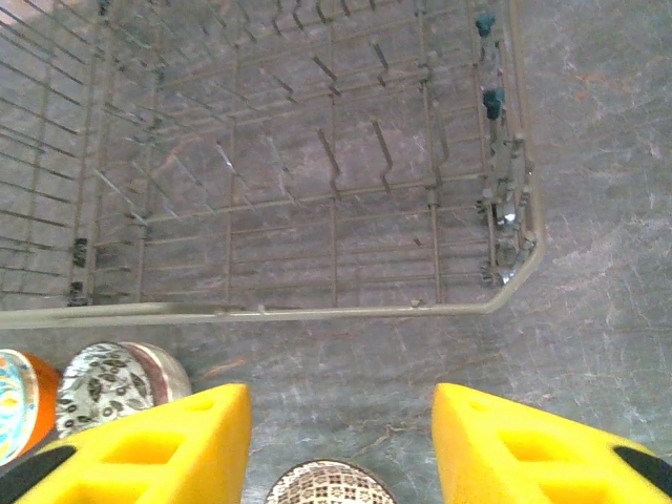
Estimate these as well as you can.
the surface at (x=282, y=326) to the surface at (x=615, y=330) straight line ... 28.1 centimetres
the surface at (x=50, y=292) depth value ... 51.6 centimetres
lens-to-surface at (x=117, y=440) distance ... 6.7 centimetres
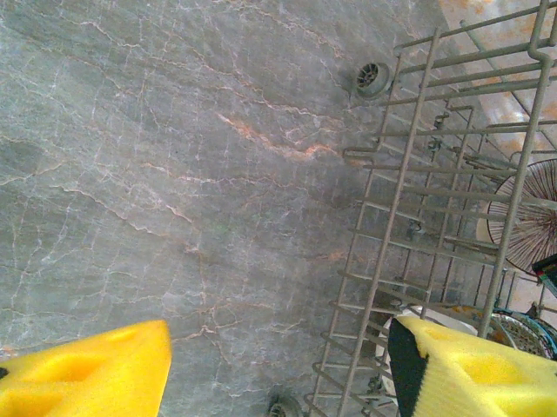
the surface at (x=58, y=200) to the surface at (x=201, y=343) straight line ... 15.1 centimetres
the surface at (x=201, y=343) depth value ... 27.3 centimetres
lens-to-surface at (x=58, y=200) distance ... 20.2 centimetres
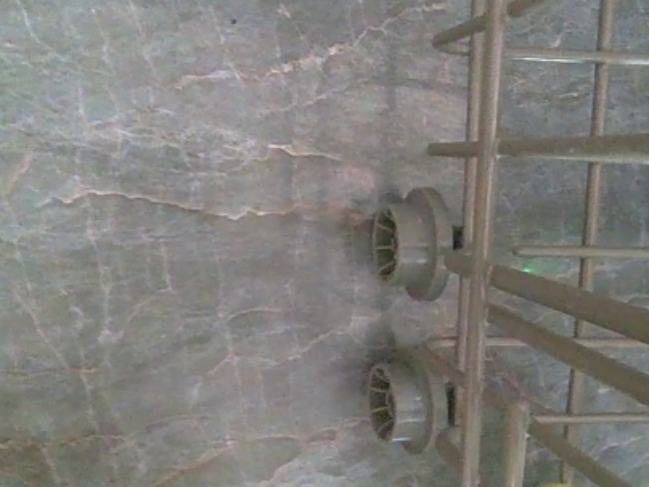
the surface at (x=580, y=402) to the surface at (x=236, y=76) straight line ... 17.7 centimetres
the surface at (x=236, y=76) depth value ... 20.2 centimetres
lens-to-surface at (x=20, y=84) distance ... 18.8 centimetres
